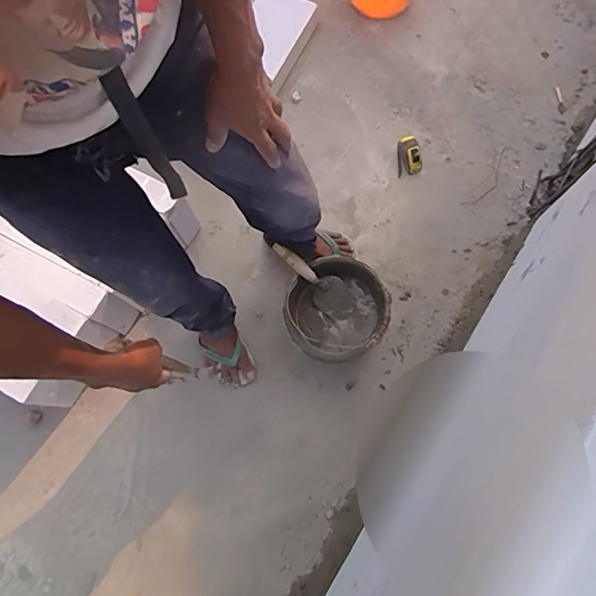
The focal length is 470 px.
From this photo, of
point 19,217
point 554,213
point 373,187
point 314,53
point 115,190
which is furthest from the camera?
point 314,53

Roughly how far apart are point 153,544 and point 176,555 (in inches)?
2.35

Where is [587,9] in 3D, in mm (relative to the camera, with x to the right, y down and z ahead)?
(877, -873, 1361)

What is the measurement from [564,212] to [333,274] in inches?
19.88

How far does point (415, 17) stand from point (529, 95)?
0.438 meters

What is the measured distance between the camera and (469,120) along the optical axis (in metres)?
1.347

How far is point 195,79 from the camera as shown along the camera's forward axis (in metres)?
0.555

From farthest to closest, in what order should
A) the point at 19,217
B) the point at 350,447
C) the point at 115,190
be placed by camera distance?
the point at 350,447 > the point at 115,190 > the point at 19,217

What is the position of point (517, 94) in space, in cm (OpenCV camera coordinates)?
(64.5, -59.9, 133.9)

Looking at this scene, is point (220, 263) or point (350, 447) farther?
point (220, 263)

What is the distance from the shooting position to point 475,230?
1268 millimetres

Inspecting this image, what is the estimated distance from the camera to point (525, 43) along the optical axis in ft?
4.487

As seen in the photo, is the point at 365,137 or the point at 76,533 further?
the point at 365,137

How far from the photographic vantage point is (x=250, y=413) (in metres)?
1.201

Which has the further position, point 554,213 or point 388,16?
point 388,16

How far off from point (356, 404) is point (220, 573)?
19.43 inches

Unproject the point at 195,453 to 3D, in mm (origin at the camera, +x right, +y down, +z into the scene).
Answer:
(-251, 381, 1192)

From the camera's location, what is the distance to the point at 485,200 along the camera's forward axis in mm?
1283

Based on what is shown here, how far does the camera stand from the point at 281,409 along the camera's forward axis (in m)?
1.193

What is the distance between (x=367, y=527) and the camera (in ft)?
2.958

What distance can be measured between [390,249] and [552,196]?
456 millimetres

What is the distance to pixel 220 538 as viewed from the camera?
1.139 meters

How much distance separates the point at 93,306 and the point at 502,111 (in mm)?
1237
